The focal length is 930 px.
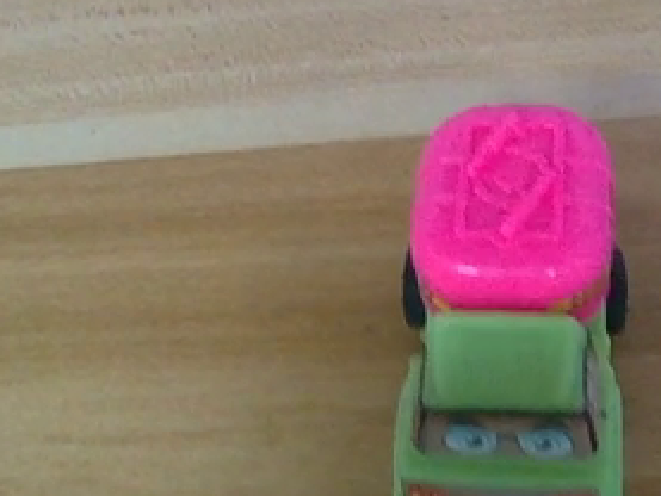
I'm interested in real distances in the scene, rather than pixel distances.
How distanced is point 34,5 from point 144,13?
2.2cm

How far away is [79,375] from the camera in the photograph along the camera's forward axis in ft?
0.492

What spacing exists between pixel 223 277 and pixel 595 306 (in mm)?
64

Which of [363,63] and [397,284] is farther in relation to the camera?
[363,63]

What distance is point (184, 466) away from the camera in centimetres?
14.0

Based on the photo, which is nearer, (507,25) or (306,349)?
(306,349)

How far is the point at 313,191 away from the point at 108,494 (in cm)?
5.6

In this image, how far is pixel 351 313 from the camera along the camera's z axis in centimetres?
14.6

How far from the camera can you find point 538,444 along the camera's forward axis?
109mm

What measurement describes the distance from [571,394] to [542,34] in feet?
0.268

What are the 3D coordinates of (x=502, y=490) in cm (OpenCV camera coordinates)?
(2.1, 3.0, 11.4)

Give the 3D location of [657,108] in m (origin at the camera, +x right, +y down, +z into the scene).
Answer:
(0.056, -0.024, 0.153)

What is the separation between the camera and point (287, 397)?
0.466 feet

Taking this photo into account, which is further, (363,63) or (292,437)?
(363,63)

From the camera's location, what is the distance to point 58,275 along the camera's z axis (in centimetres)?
15.9

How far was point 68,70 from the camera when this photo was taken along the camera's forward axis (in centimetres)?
17.8

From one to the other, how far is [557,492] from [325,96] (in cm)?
8.3

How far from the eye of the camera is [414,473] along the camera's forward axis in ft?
0.385

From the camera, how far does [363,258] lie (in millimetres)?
150

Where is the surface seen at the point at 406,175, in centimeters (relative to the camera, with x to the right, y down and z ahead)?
(1.3, -1.2, 15.6)

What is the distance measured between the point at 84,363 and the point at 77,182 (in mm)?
33
